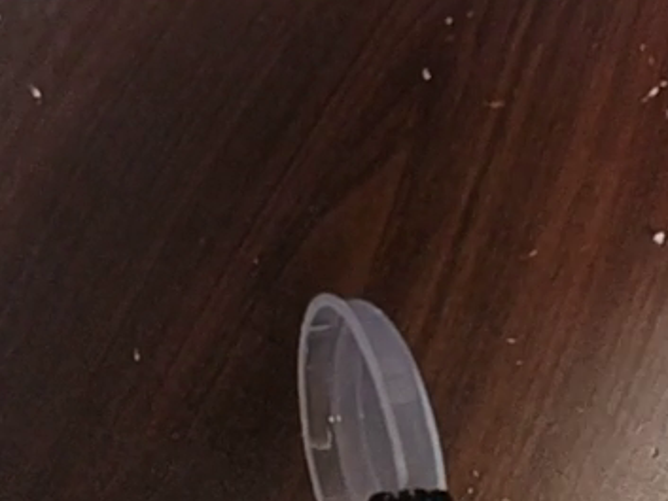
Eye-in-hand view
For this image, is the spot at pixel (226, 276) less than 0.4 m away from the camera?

Yes

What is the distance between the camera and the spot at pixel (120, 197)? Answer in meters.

About 0.212 m

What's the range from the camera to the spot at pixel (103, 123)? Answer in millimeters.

About 219 mm

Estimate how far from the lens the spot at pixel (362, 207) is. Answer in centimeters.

About 19.4 cm

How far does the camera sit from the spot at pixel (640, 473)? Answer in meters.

About 0.162 m

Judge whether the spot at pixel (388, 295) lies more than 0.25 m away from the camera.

No

